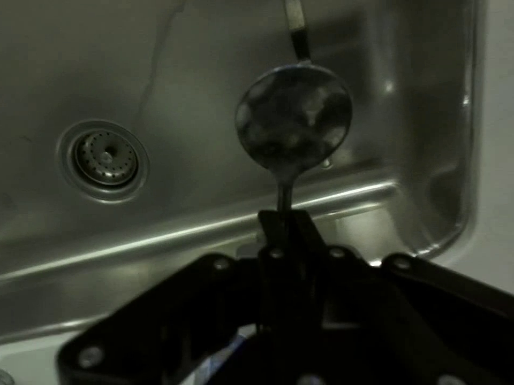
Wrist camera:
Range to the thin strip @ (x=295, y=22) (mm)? approximately 380 millimeters
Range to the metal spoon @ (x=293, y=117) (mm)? approximately 156 millimeters
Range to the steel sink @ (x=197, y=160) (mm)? approximately 473 millimeters
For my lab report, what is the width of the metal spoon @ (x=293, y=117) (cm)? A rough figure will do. approximately 4 centimeters
